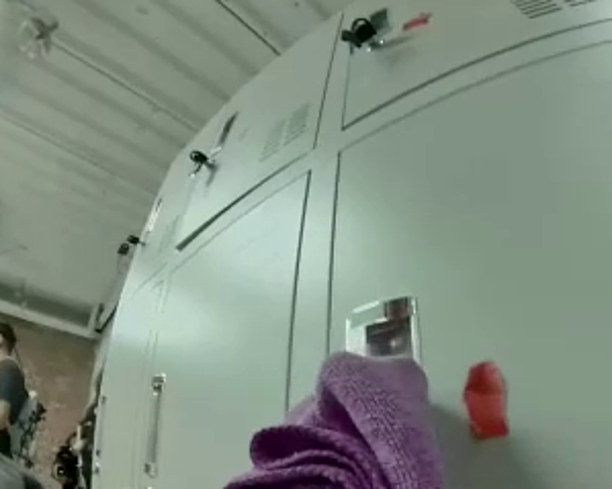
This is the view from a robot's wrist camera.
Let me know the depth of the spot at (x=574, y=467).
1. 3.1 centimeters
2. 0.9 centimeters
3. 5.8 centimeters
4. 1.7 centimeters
3
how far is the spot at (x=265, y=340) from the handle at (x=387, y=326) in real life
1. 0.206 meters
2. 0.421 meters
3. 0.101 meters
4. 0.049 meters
3
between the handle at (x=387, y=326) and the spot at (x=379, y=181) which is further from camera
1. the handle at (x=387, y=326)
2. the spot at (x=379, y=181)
2
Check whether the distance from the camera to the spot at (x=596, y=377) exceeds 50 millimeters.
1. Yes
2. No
1
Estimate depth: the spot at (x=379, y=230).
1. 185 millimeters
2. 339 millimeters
1
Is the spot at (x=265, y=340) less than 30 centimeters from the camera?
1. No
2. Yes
2
